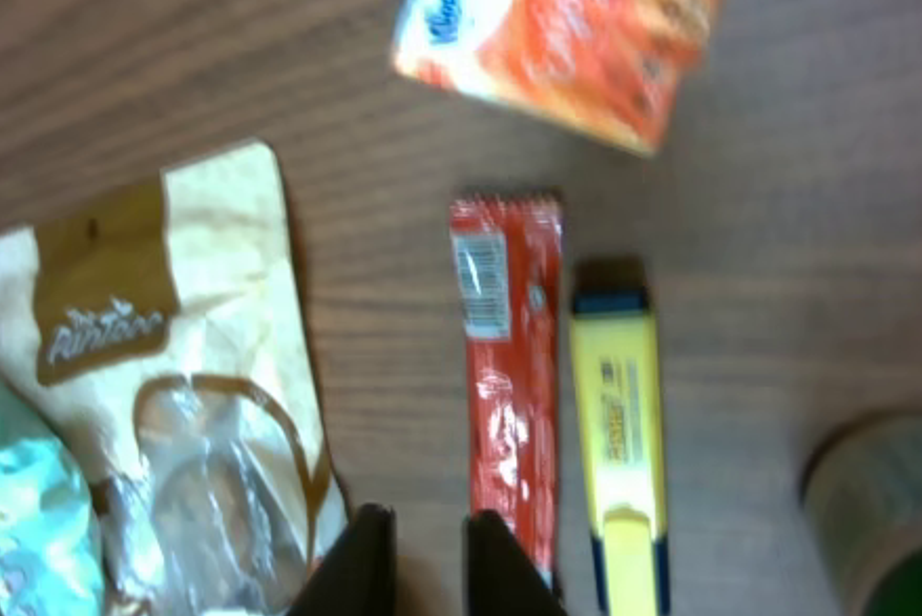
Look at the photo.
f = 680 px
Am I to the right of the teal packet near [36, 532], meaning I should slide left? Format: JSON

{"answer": true}

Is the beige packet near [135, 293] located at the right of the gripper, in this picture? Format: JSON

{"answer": false}

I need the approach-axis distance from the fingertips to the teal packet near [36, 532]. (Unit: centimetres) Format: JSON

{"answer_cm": 11.4}

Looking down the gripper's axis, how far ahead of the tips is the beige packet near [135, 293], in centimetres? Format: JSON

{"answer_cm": 14.8}

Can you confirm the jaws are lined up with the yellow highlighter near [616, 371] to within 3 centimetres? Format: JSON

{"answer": false}

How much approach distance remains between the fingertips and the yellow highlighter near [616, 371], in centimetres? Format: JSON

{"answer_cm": 10.6}

